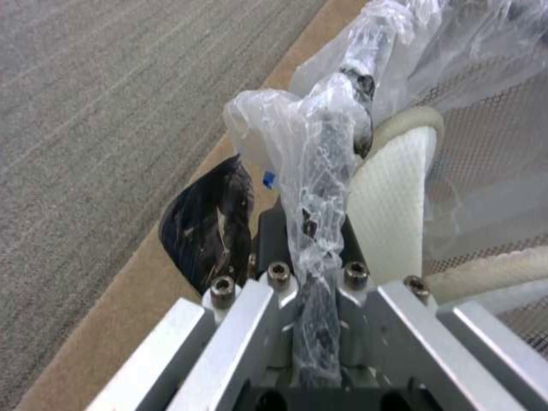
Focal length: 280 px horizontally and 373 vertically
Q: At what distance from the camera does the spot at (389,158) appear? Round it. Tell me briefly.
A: Approximately 0.15 m.
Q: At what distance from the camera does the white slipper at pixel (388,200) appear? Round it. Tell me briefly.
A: Approximately 0.16 m.
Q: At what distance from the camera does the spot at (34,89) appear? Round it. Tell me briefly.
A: Approximately 0.55 m.
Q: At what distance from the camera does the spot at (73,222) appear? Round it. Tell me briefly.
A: Approximately 0.45 m.
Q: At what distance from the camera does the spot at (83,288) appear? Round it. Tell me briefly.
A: Approximately 0.40 m.
